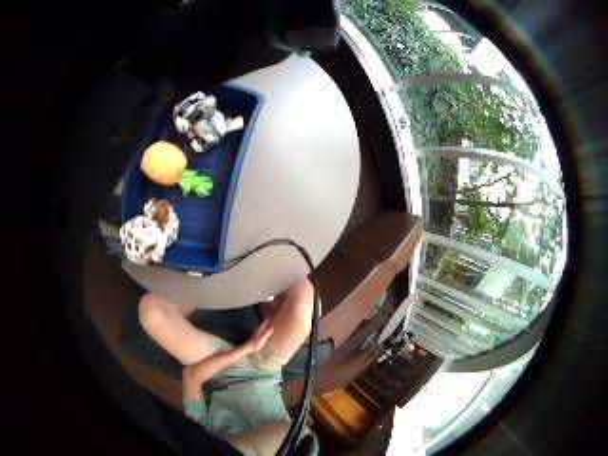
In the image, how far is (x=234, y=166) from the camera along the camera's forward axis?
0.246 m

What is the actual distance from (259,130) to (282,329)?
623 mm

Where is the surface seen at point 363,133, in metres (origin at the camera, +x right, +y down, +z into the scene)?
(0.514, -0.801, 1.160)

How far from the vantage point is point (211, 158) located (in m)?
0.280

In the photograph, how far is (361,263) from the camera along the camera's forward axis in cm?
95.8

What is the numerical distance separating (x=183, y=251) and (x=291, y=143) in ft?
1.302

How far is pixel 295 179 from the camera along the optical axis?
0.414 metres

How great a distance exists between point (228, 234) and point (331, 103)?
53.4 centimetres

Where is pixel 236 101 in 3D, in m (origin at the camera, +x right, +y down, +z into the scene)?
(-0.160, -0.263, 0.237)

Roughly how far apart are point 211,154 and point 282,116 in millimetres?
215

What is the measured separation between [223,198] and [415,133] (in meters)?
1.583

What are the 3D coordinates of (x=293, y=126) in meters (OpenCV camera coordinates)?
(-0.043, -0.270, 0.368)

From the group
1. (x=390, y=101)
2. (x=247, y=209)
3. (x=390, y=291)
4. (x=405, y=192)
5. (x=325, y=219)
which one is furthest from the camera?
(x=390, y=291)

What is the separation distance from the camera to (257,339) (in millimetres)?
403

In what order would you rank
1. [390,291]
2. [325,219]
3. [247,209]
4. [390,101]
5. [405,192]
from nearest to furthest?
[247,209], [325,219], [390,101], [405,192], [390,291]

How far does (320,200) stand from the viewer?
47.5cm

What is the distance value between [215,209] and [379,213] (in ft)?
4.674

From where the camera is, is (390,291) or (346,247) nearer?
(346,247)

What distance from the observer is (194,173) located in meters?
0.251

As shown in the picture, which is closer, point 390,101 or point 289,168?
point 289,168

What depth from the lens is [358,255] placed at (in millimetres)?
1036

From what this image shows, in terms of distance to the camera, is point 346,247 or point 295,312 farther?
point 346,247

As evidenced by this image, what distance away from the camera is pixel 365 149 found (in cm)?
120.6
